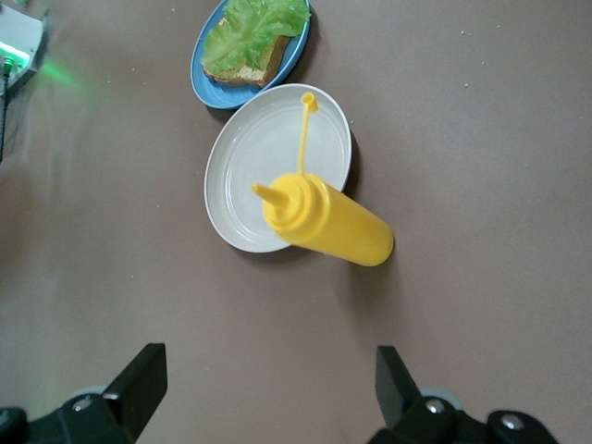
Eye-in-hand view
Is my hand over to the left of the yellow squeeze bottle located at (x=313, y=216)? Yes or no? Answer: Yes.
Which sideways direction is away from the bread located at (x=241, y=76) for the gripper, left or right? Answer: Right.
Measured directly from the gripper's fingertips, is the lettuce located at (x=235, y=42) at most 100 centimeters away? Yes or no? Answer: Yes.
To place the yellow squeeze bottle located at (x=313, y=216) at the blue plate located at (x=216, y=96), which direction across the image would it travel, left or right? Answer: Left.
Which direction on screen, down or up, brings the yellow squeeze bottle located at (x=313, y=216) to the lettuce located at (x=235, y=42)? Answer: Up.
